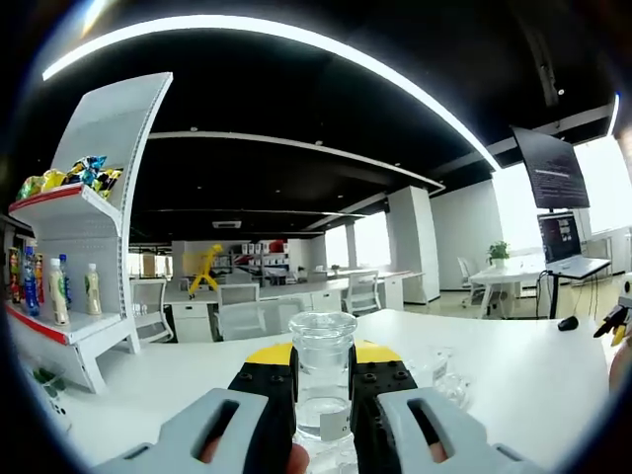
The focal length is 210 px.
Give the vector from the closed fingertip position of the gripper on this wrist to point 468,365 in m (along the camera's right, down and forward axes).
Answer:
(0.397, 0.289, 0.259)

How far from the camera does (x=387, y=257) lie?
526.2 cm

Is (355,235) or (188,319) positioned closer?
(188,319)

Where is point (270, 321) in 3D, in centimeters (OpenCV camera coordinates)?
(-26.2, 40.6, 96.8)

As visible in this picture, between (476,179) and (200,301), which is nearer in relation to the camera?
(200,301)

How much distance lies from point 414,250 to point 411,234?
343 mm

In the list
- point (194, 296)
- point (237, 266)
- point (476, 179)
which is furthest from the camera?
point (237, 266)

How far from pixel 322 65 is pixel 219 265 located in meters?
5.165

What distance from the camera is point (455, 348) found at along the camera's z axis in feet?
1.673

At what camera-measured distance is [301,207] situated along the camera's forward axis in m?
5.255

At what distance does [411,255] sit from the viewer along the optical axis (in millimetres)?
4173

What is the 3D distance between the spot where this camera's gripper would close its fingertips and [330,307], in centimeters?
243.1

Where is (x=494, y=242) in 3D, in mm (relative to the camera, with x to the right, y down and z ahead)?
(3871, 53, 3545)

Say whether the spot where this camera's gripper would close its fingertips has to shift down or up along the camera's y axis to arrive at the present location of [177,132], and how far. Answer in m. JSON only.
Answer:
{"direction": "up", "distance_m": 1.370}

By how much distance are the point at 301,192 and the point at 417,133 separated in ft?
8.686

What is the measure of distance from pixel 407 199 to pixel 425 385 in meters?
4.383

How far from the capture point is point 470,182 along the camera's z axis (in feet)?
13.089

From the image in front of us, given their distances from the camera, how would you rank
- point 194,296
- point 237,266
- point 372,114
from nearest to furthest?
1. point 194,296
2. point 372,114
3. point 237,266

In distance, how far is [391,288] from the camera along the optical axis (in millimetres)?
2990

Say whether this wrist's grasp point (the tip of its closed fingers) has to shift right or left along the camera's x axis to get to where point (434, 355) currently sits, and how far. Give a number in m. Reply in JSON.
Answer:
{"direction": "right", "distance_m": 0.352}

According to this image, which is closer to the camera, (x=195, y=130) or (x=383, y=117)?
(x=195, y=130)

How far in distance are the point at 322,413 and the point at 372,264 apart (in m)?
5.710

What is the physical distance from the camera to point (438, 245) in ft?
16.145

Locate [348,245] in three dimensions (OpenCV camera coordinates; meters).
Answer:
(0.688, 0.144, 5.629)

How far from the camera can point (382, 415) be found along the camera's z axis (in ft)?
0.153

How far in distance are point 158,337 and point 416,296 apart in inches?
168.89

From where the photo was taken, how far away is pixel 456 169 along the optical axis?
3604 mm
